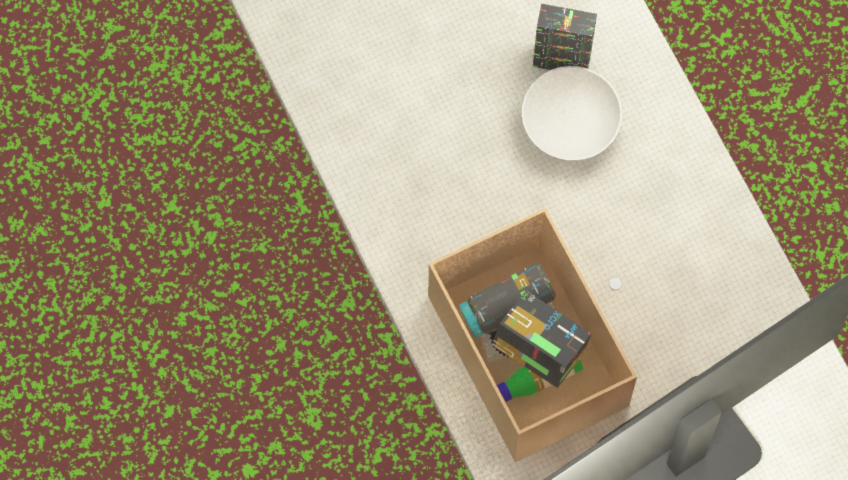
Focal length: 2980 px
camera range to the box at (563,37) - 15.3 feet
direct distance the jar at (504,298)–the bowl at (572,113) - 1.3 feet
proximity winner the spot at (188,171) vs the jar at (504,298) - the jar at (504,298)
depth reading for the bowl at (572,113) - 15.7 feet
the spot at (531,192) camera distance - 15.6 feet
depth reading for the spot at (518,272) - 15.0 feet
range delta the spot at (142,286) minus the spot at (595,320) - 3.7 feet
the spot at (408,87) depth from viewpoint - 15.8 feet
